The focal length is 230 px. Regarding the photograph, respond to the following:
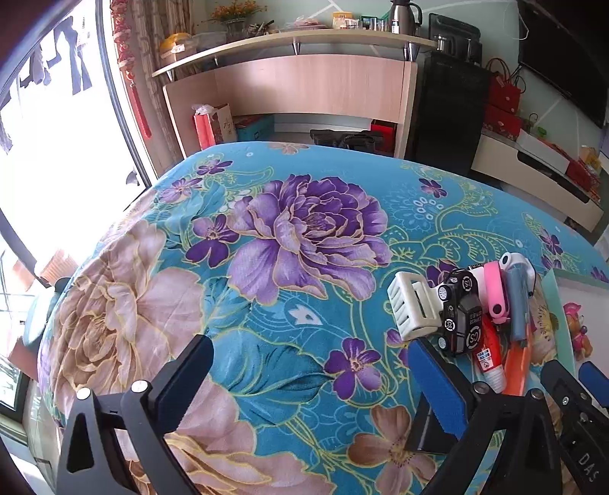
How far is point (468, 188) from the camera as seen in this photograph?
303mm

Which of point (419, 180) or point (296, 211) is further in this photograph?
point (419, 180)

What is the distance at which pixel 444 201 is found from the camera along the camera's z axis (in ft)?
0.930

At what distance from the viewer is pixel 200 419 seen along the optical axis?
141 mm

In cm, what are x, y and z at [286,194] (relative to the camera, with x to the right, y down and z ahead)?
(-3.0, -10.1, 30.5)

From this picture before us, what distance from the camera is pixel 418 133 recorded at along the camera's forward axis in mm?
983

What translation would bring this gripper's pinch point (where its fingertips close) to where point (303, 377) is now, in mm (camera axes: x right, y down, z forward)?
(-4, 47, 33)

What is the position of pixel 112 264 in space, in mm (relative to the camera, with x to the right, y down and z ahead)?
(-260, -6, 229)

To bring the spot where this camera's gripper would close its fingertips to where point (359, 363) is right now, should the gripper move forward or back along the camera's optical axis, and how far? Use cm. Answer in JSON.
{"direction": "forward", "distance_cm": 3.7}

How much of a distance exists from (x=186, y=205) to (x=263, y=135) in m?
1.423

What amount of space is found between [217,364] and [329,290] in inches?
4.67

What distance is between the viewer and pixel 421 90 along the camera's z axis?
0.875 meters

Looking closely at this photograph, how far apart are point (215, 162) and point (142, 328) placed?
32.8 centimetres

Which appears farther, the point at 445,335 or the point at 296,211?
the point at 296,211

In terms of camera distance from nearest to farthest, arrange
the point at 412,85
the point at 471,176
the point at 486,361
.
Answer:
the point at 486,361
the point at 412,85
the point at 471,176

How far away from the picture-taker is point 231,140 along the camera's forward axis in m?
1.219

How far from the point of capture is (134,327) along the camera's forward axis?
0.188 m

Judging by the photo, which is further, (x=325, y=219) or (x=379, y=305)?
(x=325, y=219)

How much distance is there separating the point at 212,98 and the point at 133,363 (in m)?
1.629

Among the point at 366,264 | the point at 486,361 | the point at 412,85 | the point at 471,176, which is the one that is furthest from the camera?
the point at 471,176

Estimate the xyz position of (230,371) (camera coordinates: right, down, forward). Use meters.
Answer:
(-0.063, 0.082, 0.166)

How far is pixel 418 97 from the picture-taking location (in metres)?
0.935

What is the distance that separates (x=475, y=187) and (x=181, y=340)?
464 millimetres

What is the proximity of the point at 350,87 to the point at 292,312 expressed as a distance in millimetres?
1354

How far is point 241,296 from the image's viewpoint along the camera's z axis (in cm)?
21.1

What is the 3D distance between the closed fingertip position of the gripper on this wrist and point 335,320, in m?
0.067

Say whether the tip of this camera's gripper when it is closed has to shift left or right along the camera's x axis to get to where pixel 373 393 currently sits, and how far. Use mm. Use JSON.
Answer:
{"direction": "right", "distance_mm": 49}
